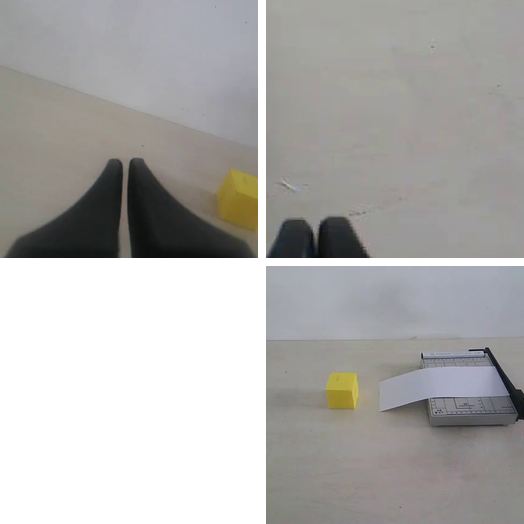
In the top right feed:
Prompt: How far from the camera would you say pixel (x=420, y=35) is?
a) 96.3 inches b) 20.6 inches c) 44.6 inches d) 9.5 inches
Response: b

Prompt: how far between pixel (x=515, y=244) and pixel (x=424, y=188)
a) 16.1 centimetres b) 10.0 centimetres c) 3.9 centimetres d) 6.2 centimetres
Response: d

